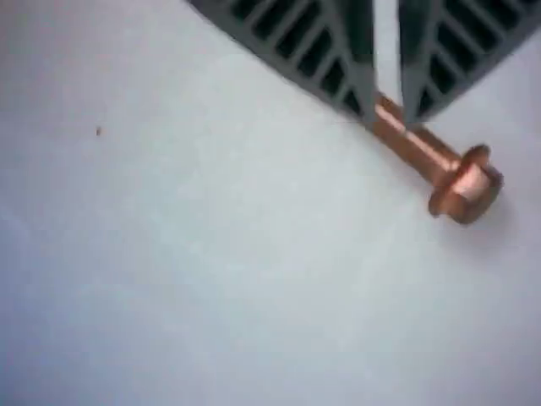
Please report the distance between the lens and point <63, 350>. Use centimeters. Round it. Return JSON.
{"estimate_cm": 22}
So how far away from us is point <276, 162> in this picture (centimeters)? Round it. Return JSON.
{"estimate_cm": 23}
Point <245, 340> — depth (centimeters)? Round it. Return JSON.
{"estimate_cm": 23}
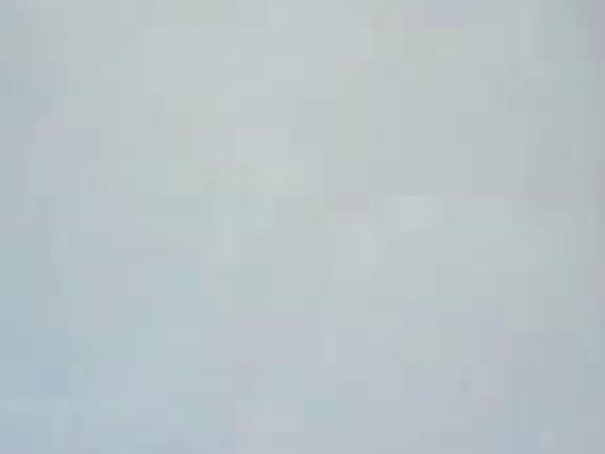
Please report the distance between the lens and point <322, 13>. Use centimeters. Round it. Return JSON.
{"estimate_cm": 26}
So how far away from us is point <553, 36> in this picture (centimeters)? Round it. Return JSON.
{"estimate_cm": 27}
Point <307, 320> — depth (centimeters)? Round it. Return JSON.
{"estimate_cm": 27}
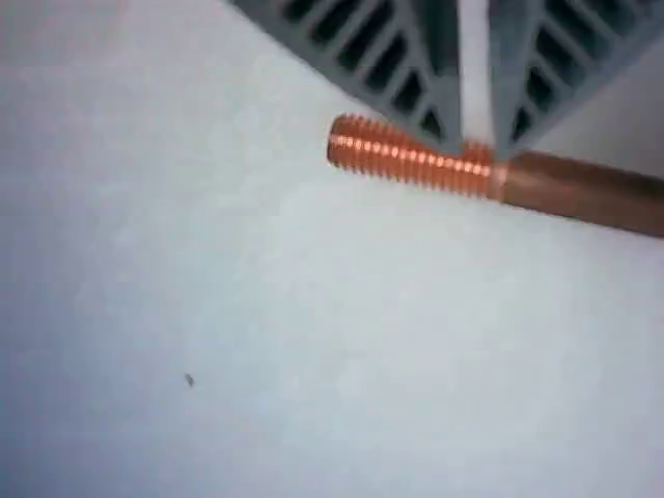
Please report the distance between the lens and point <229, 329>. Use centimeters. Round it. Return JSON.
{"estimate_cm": 18}
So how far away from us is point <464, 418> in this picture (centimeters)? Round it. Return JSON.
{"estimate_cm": 17}
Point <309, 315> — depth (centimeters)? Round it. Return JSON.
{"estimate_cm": 18}
